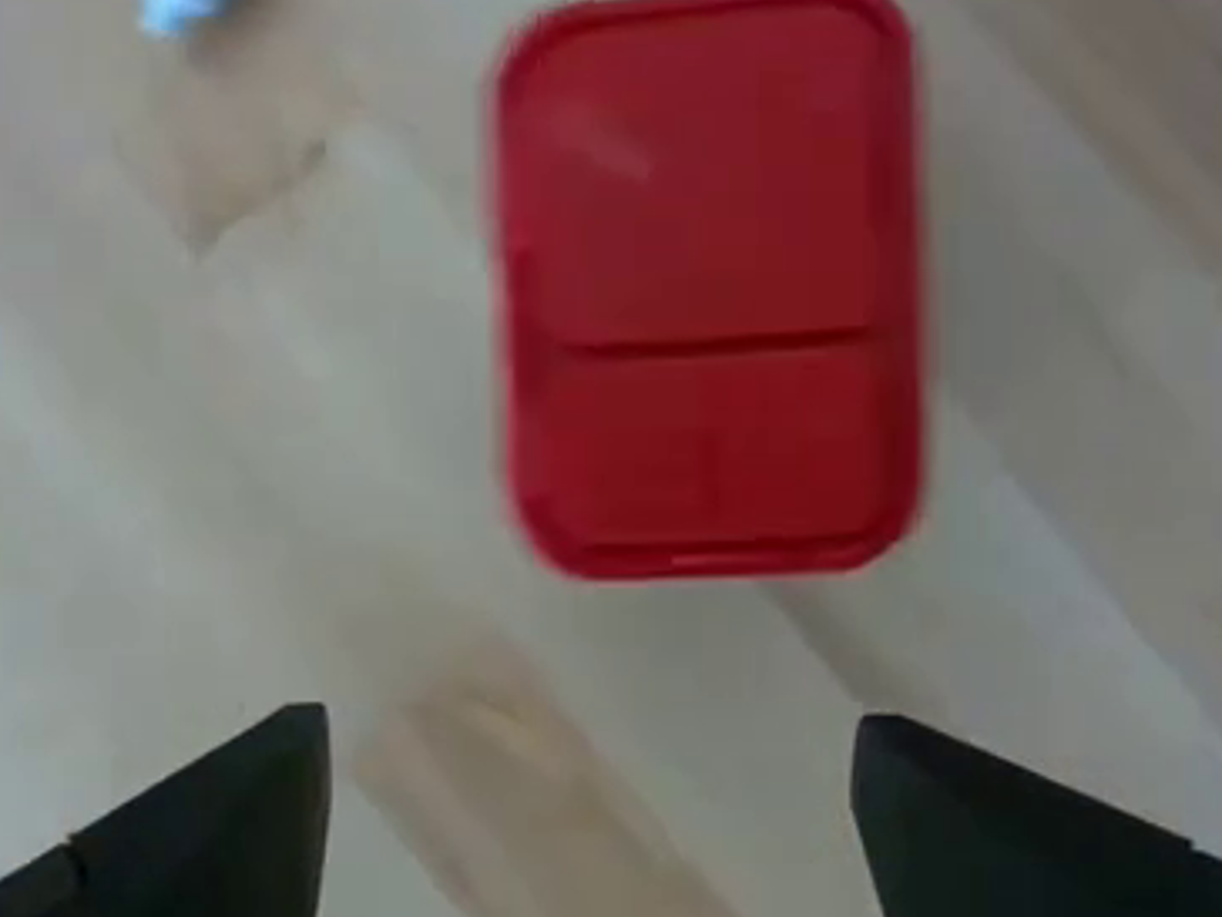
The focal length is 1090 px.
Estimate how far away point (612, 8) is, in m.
0.120
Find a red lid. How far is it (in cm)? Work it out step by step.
Location: (706, 169)
Opposite edges: (504, 285), (917, 271)
Span in pixels = sqrt((917 - 504)**2 + (285 - 271)**2) = 413 px
Real span ~ 4.5 cm
Distance from the camera = focal length * real span / span in pixels = 1090 * 4.5 / 413 = 11.9 cm
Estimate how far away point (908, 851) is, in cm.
9.5
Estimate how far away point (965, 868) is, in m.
0.086
